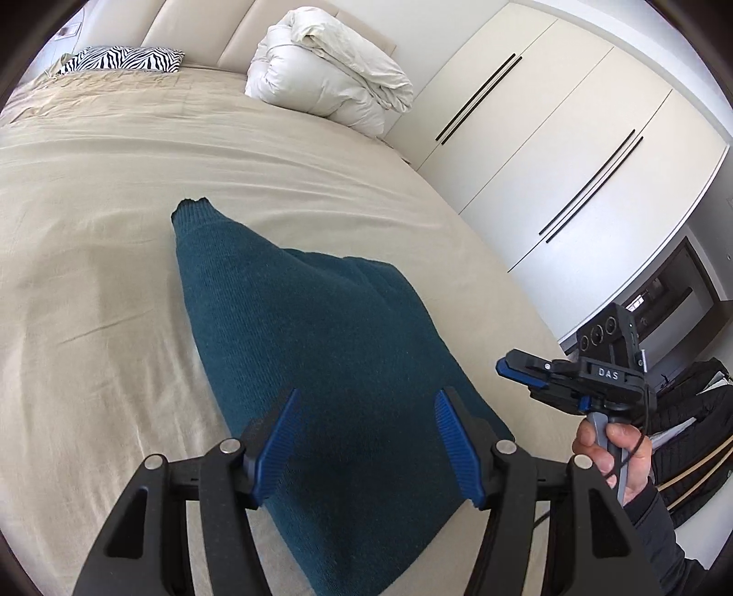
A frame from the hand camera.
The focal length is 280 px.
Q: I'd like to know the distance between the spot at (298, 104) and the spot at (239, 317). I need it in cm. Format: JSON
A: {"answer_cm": 101.3}
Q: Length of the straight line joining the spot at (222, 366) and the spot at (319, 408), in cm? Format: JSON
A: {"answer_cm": 6.7}
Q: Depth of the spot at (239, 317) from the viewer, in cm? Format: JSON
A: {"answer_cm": 17.5}
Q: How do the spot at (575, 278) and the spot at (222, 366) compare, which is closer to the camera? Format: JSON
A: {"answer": "spot at (222, 366)"}
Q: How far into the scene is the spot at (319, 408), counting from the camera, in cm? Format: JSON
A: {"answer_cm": 16.8}
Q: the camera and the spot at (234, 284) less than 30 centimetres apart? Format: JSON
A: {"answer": true}
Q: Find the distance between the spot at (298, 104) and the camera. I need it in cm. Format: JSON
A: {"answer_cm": 80.2}
